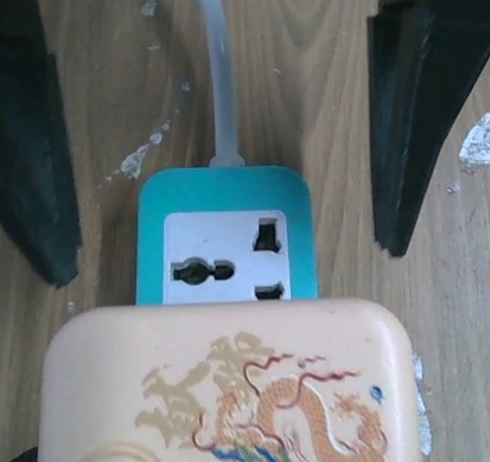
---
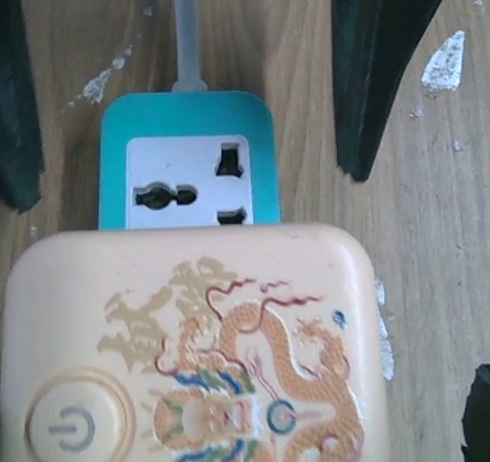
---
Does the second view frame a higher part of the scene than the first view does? no
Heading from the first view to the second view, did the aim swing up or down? down
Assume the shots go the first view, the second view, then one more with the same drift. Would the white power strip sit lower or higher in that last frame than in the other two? higher
